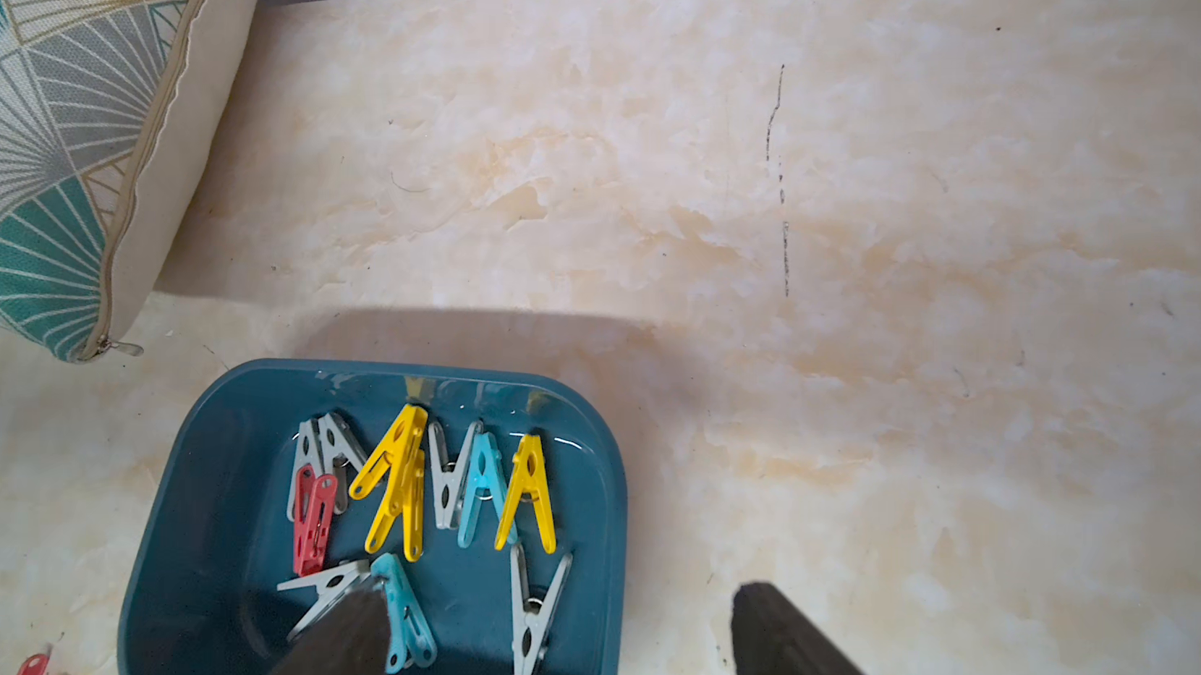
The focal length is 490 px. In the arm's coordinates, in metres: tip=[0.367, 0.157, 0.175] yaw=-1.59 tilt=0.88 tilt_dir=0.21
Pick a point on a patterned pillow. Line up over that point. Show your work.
Patterned pillow: pixel (21, 25)
Spot straight below the gripper: (640, 590)
Error right in the picture ≈ -0.324 m
Error up in the picture ≈ 0.277 m
Picture right, in the arm's axes = (cos(yaw), sin(yaw)) = (cos(-1.59), sin(-1.59)) = (-0.019, -1.000)
Picture up, in the arm's axes = (-sin(yaw), cos(yaw)) = (1.000, -0.019)
Move = error right × picture right + error up × picture up = -0.324 × (-0.019, -1.000) + 0.277 × (1.000, -0.019) = (0.283, 0.319) m
Target = tip + move = (0.367, 0.157) + (0.283, 0.319) = (0.650, 0.476) m
Length of the move = √(0.283² + 0.319²) = 0.426 m
Lined up before the move (within 0.02 m)? 0.426 ≥ 0.02, so no
